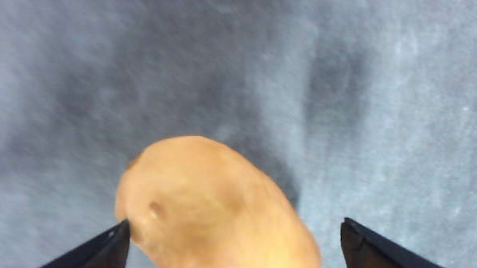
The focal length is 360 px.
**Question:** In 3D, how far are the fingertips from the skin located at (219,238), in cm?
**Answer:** 1.0 cm.

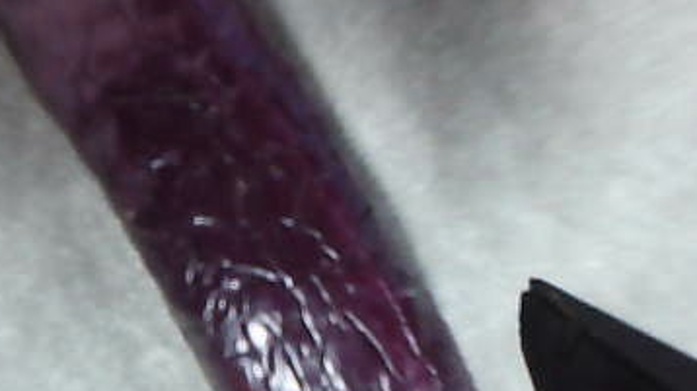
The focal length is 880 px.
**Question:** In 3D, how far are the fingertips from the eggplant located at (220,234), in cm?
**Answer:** 1.5 cm.

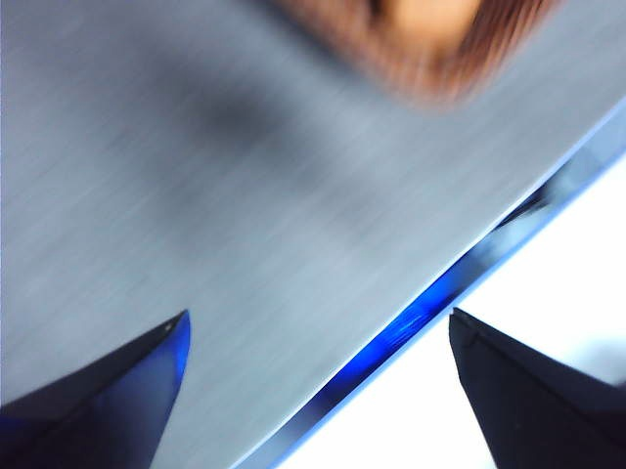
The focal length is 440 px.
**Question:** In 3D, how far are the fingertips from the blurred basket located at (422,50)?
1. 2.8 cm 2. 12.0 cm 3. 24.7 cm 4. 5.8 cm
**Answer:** 3.

